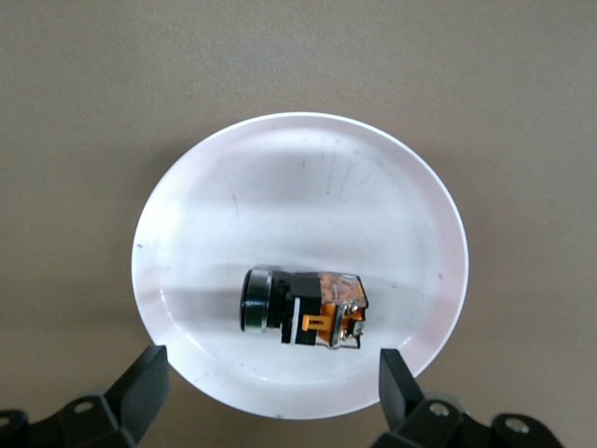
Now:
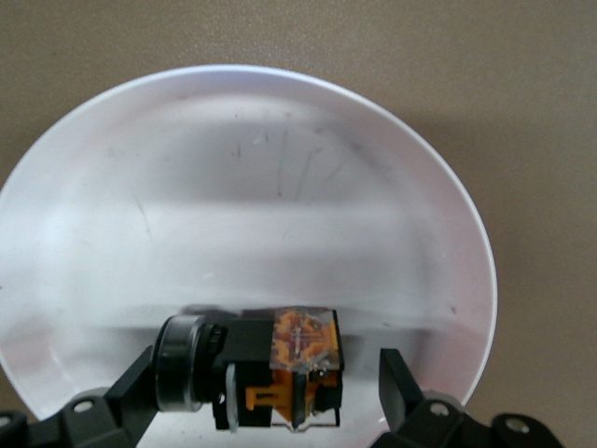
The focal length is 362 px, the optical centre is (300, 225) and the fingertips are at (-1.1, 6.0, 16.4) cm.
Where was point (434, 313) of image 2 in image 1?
[427, 278]
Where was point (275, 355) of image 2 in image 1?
[323, 296]
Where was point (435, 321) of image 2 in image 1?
[427, 284]
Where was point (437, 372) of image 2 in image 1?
[426, 322]
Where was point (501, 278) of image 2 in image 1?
[471, 257]
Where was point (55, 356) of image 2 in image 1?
[163, 296]
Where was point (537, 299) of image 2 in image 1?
[496, 274]
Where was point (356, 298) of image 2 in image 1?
[374, 266]
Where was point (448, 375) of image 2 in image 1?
[434, 323]
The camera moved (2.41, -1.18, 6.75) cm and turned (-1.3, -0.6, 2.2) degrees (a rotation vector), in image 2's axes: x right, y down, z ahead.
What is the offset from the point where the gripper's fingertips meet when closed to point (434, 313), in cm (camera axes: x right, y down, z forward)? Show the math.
In image 1: (427, 278)
Lens distortion: small
Corrected for the turn = (427, 278) rotated by (1.3, 0.6, -2.2) degrees = (433, 265)
Parallax in y = 265 - 313 = -48 px
Pixels from centre = 265 - 225 = 40 px
Depth = (focal length × move down - pixels from centre × move ahead) / parallax = (362 × (-1.18) - 40 × 6.75) / (-48) = (-427.16 - 270) / (-48) = -697.16 / (-48) = 14.5 cm
Right of the camera = (x - centre x) × depth / focal length = (434 - 300) × 14.5 / 362 = 5.4 cm
Down from the camera = (y - centre y) × depth / focal length = (313 - 225) × 14.5 / 362 = 3.5 cm
From the fingertips = (right, down, depth) - fingertips = (5.4, 3.5, 14.5) - (-1.1, 6.0, 16.4) = (6.5, -2.5, -1.9) cm
Would the fingertips close on that exact spot? no
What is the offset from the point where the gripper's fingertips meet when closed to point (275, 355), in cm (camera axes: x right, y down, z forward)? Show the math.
In image 1: (323, 296)
Lens distortion: small
Corrected for the turn = (323, 296) rotated by (1.3, 0.6, -2.2) degrees = (329, 287)
Parallax in y = 287 - 355 = -68 px
Pixels from centre = 287 - 225 = 62 px
Depth = (focal length × move down - pixels from centre × move ahead) / parallax = (362 × (-1.18) - 62 × 6.75) / (-68) = (-427.16 - 418.5) / (-68) = -845.66 / (-68) = 12.4 cm
Right of the camera = (x - centre x) × depth / focal length = (275 - 300) × 12.4 / 362 = -0.9 cm
Down from the camera = (y - centre y) × depth / focal length = (355 - 225) × 12.4 / 362 = 4.5 cm
From the fingertips = (right, down, depth) - fingertips = (-0.9, 4.5, 12.4) - (-1.1, 6.0, 16.4) = (0.2, -1.5, -4.0) cm
Would the fingertips close on that exact spot? no
